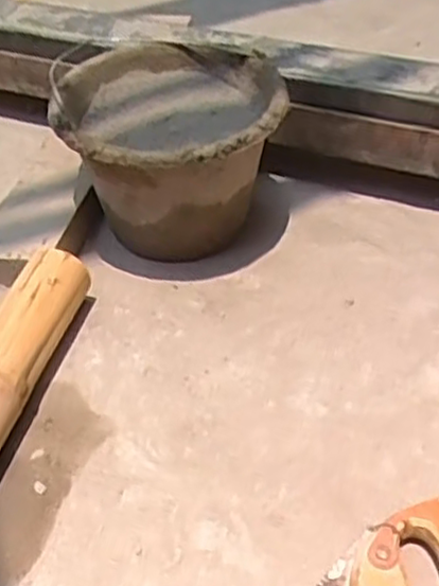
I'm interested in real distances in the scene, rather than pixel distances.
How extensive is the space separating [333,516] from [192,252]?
1.156 feet

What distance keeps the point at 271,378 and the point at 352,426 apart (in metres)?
0.088

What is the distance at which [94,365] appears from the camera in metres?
0.721

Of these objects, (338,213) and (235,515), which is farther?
(338,213)

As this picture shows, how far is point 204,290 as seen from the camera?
791mm

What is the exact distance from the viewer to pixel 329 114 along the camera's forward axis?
0.851m

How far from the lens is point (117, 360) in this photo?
2.372 ft

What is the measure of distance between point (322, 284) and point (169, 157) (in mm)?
217

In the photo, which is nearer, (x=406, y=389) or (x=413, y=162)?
(x=406, y=389)

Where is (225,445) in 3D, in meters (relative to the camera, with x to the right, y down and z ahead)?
(0.005, 0.133, 0.639)

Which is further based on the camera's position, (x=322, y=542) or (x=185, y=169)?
(x=185, y=169)

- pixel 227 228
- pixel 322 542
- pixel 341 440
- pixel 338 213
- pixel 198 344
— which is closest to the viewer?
pixel 322 542

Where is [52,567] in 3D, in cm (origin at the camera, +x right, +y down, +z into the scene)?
(-13.0, 21.4, 56.0)

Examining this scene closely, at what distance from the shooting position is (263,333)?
0.736m

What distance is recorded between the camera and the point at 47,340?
0.690m

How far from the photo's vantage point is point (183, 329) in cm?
75.2

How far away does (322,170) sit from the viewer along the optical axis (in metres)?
0.901

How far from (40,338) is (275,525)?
0.275 m

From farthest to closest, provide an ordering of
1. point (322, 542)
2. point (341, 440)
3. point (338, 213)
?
1. point (338, 213)
2. point (341, 440)
3. point (322, 542)

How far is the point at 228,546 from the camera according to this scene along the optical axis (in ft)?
1.864

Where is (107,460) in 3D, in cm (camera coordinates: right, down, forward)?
(-9.8, 14.6, 63.5)

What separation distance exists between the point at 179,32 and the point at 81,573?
25.94 inches

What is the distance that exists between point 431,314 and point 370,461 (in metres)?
0.195
